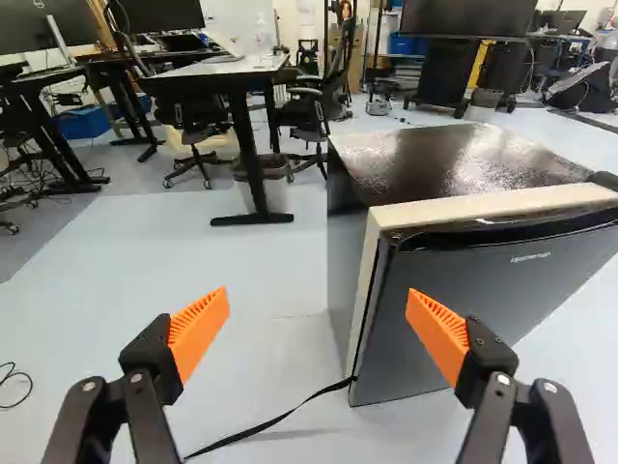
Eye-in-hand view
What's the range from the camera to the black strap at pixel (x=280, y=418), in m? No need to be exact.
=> Close to 0.79 m.
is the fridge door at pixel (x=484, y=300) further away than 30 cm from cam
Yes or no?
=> yes
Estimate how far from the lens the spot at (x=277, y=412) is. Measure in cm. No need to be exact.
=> 81 cm or so.
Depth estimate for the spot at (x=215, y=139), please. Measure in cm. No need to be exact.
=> Around 241 cm.
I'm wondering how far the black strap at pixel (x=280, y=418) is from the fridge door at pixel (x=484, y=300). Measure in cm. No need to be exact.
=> ~76 cm
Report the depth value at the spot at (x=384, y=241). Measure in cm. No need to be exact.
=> Approximately 31 cm.
